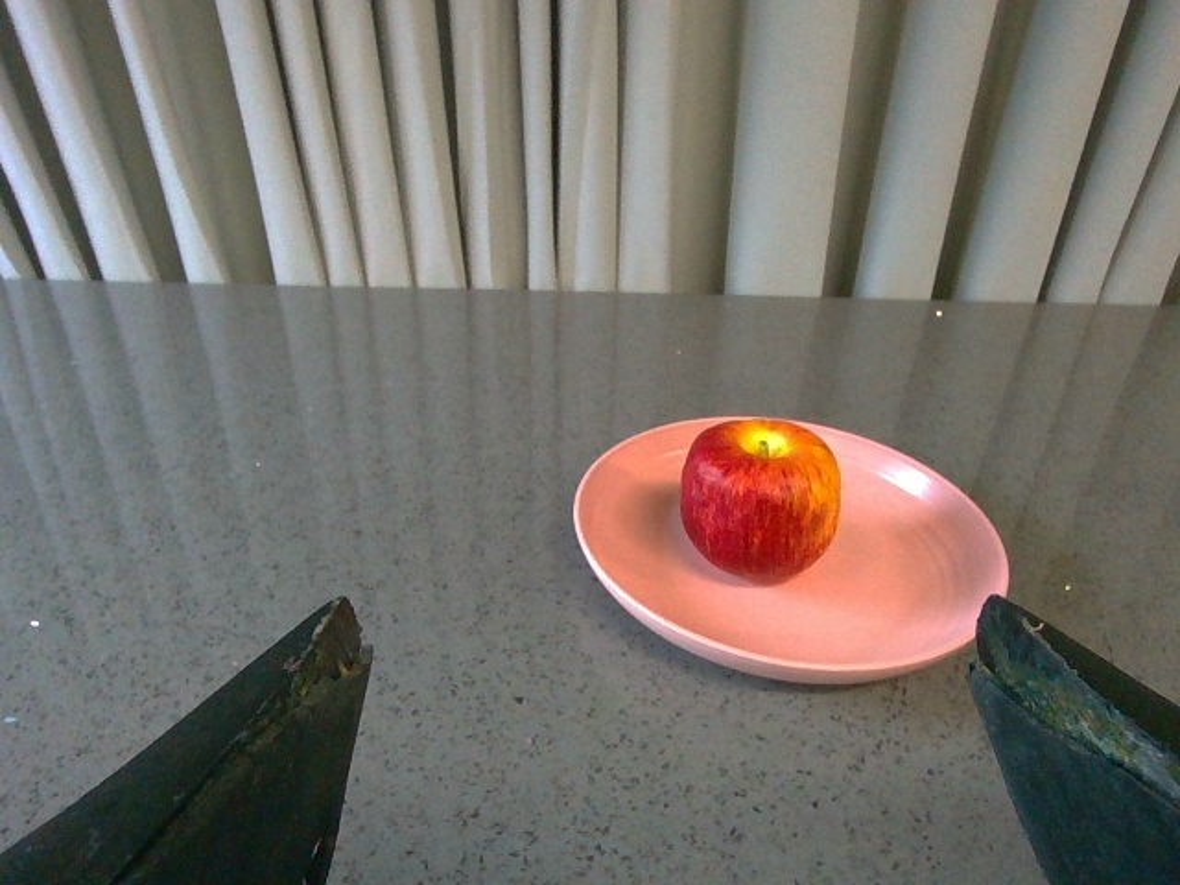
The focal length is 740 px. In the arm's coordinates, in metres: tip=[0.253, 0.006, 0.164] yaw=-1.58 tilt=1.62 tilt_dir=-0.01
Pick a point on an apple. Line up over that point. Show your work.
Apple: at (762, 498)
Where the gripper would land: below the picture
Error right in the picture ≈ 0.064 m
Error up in the picture ≈ 0.178 m
Picture right, in the arm's axes = (cos(yaw), sin(yaw)) = (cos(-1.58), sin(-1.58)) = (-0.009, -1.000)
Picture up, in the arm's axes = (-sin(yaw), cos(yaw)) = (1.000, -0.009)
Move = error right × picture right + error up × picture up = 0.064 × (-0.009, -1.000) + 0.178 × (1.000, -0.009) = (0.177, -0.066) m
Goal = tip + move = (0.253, 0.006) + (0.177, -0.066) = (0.430, -0.060) m
Distance to move = √(0.177² + (-0.066)²) = 0.189 m
Lined up before moving (within 0.02 m)? 0.189 ≥ 0.02, so no
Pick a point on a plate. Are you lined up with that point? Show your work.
Plate: at (906, 589)
Where the gripper would land: below the picture
Error right in the picture ≈ 0.138 m
Error up in the picture ≈ 0.185 m
Picture right, in the arm's axes = (cos(yaw), sin(yaw)) = (cos(-1.58), sin(-1.58)) = (-0.009, -1.000)
Picture up, in the arm's axes = (-sin(yaw), cos(yaw)) = (1.000, -0.009)
Move = error right × picture right + error up × picture up = 0.138 × (-0.009, -1.000) + 0.185 × (1.000, -0.009) = (0.184, -0.140) m
Goal = tip + move = (0.253, 0.006) + (0.184, -0.140) = (0.437, -0.134) m
Distance to move = √(0.184² + (-0.140)²) = 0.231 m
Lined up (within 0.02 m)? 0.231 ≥ 0.02, so no
